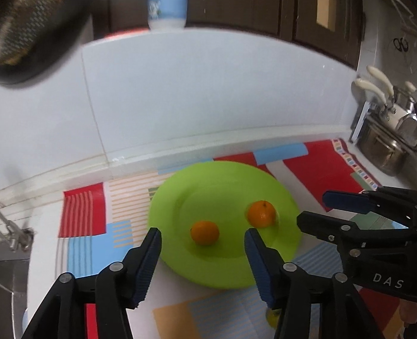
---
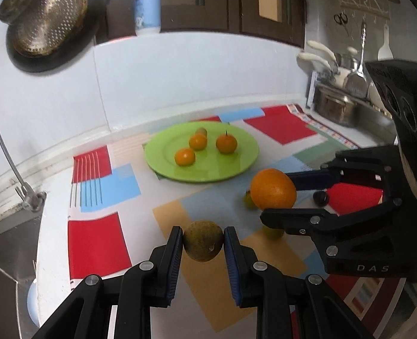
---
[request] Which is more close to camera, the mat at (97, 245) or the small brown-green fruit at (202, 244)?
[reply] small brown-green fruit
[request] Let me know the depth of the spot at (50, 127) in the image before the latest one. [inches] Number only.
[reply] 8.1
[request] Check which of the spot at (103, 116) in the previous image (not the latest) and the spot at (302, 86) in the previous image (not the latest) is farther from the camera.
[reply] spot at (302, 86) in the previous image (not the latest)
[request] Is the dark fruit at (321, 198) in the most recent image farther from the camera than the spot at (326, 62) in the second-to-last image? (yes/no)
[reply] no
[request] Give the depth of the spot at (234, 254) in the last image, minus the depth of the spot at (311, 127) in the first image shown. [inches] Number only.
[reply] -13.0
